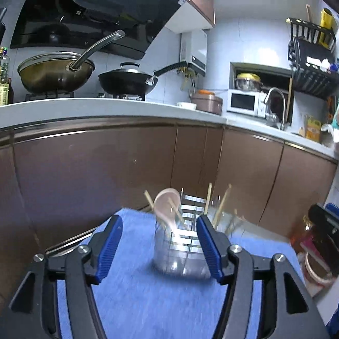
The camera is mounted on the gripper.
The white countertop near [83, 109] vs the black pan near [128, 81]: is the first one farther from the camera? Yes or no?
No.
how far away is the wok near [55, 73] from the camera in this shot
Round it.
The depth is 36 cm.
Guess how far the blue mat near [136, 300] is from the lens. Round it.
About 22 cm from the camera.
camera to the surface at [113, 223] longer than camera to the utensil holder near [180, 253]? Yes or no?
No.
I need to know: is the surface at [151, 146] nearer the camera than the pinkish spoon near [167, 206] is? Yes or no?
No.
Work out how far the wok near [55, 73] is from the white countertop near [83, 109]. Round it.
Roughly 26 cm.
